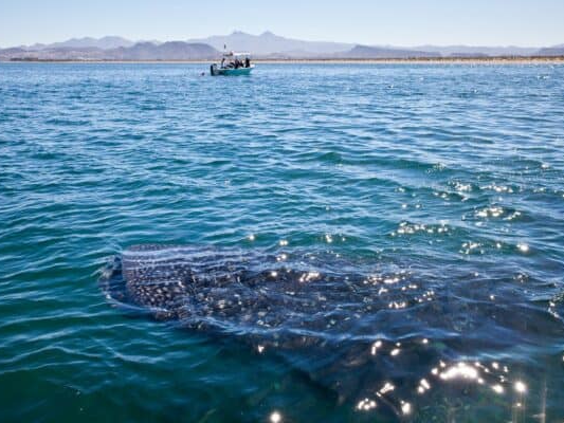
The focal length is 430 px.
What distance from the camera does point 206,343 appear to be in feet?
20.7

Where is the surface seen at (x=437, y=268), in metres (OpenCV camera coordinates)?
(2.93, 1.07, 8.07)

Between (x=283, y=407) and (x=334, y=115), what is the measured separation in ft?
80.5

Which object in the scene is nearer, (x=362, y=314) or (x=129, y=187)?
(x=362, y=314)

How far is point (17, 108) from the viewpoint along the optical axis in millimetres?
31989

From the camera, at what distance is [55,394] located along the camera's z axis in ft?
17.9

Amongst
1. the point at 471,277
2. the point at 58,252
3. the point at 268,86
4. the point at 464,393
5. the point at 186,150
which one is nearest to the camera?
the point at 464,393

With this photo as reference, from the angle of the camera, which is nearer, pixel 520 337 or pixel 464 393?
pixel 464 393

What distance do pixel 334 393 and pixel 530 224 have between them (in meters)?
7.31

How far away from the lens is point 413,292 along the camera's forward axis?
7150mm

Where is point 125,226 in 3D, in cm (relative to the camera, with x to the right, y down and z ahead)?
(-393, 39, 1088)

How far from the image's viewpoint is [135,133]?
22764 mm

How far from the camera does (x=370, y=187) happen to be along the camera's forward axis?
13.3 metres

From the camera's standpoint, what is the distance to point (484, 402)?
498 cm

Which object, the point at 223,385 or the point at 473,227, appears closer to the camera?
the point at 223,385

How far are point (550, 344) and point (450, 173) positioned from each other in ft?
29.1

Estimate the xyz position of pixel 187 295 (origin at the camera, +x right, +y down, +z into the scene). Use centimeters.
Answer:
(-162, 145, 743)

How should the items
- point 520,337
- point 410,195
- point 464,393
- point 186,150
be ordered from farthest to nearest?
point 186,150 > point 410,195 > point 520,337 > point 464,393

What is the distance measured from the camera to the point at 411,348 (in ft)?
19.1

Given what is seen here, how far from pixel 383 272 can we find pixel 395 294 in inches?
32.3

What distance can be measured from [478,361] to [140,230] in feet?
26.5

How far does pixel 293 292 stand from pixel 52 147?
16.4 meters

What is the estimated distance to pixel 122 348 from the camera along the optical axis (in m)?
6.30
